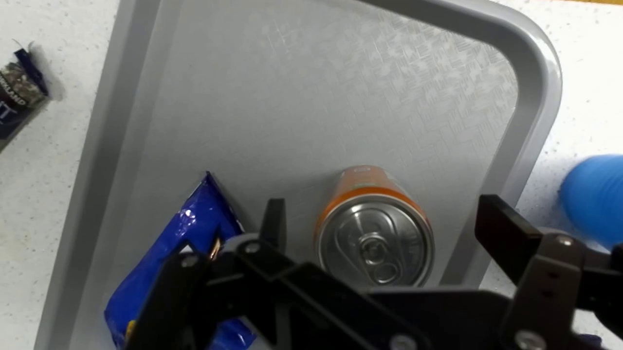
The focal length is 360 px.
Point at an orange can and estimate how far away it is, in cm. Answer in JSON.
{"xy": [375, 233], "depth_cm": 16.0}
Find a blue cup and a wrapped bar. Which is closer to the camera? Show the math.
Blue cup: pixel (595, 199), depth ≈ 21.1 cm
Wrapped bar: pixel (16, 92), depth ≈ 26.8 cm
Compare the depths: 21.1 < 26.8
Closer to the camera: blue cup
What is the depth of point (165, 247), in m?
0.253
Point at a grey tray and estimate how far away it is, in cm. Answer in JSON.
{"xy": [317, 107], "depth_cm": 25.9}
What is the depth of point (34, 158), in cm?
29.2
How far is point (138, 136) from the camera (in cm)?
27.7
